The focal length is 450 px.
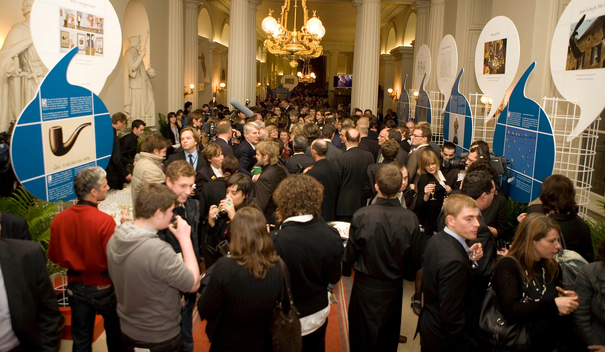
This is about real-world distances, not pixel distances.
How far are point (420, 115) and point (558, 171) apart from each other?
563 centimetres

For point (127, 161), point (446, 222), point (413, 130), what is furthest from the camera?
point (127, 161)

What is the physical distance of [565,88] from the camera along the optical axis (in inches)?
205

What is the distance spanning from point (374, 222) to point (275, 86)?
112 feet

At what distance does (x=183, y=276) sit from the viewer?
2473mm

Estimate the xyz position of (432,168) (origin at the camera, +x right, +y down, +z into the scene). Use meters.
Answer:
(1.40, -0.08, 4.89)

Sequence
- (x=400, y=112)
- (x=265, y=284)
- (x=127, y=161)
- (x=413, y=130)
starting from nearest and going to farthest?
1. (x=265, y=284)
2. (x=413, y=130)
3. (x=127, y=161)
4. (x=400, y=112)

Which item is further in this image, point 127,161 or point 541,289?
point 127,161

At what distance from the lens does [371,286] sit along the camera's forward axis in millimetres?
3320

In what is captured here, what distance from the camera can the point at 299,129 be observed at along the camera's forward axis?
6.59 metres

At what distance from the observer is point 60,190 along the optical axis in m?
4.23

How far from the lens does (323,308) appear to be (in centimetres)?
301

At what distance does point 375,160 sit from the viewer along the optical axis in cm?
774

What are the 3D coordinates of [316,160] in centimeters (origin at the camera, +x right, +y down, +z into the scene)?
(16, -18, 520)

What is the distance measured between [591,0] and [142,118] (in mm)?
8960

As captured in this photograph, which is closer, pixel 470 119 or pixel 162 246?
pixel 162 246

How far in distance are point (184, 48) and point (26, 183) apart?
1096cm

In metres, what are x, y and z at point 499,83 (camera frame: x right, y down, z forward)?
(3.03, -1.43, 6.98)

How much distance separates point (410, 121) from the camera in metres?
9.63

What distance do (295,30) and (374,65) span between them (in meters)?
3.34

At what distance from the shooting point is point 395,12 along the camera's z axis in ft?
65.2

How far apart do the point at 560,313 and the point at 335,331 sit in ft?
7.11

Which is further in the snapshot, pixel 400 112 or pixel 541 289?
pixel 400 112
